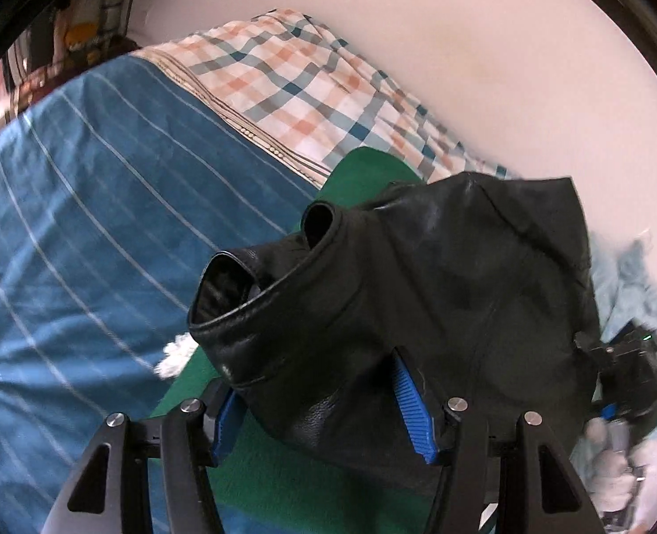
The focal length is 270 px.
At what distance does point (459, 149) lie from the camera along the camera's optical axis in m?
0.608

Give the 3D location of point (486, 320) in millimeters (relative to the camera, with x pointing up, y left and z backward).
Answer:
(-33, -100, -148)

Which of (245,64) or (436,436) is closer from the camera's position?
(436,436)

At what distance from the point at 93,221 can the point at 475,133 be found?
2.636ft

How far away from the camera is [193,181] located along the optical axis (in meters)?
0.269

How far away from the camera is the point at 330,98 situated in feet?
1.475

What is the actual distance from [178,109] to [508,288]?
17.05 inches

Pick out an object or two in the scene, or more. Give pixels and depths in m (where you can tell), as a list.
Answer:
- checked sheet (304, 93): 0.424 m
- green garment (278, 465)
- black leather jacket (411, 298)
- pale wall (500, 67)
- blue striped cover (79, 245)

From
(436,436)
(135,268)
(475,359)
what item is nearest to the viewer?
(436,436)

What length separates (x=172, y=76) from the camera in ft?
1.011

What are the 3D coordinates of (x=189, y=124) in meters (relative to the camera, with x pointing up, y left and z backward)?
(0.194, 0.186, -0.296)

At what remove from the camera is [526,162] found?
1.823ft

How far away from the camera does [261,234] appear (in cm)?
28.3

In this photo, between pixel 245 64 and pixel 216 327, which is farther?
pixel 245 64

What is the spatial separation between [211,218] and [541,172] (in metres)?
0.792

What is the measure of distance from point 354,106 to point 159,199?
408mm

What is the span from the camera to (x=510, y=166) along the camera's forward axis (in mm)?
593

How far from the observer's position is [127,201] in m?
0.221
